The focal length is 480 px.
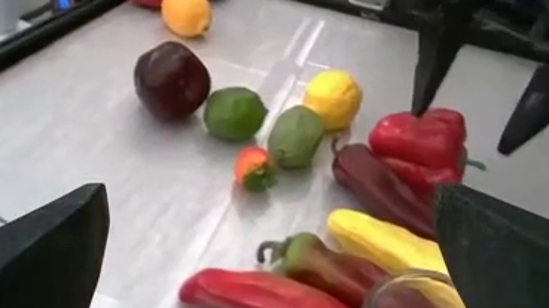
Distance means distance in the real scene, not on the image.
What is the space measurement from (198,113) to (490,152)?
0.926 ft

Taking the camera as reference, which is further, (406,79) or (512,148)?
(406,79)

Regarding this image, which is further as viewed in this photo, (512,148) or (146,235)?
(512,148)

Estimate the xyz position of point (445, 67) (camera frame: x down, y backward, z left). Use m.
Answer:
(-0.060, -0.341, -0.117)

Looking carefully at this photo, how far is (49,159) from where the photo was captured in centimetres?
36.7

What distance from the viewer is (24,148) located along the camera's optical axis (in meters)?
0.371

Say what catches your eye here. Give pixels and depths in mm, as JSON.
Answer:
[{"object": "long red pepper", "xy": [274, 302], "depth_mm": 271}, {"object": "yellow pepper", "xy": [396, 249], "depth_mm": 323}, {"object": "yellow fruit", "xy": [335, 98], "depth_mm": 444}]

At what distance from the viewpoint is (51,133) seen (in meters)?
0.392

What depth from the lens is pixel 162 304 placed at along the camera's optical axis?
293 mm

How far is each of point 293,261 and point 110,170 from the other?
165mm

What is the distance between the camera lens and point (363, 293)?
0.948 ft

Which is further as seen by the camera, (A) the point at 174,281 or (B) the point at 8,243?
(A) the point at 174,281

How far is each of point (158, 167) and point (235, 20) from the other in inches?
12.21

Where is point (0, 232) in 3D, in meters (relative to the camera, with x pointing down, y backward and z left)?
(0.013, -0.077, 0.046)

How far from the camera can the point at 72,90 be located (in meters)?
0.444

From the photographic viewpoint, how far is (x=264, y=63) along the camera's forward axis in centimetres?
54.8

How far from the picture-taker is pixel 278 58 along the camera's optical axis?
22.18 inches

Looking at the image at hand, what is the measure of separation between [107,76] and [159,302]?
26.7cm
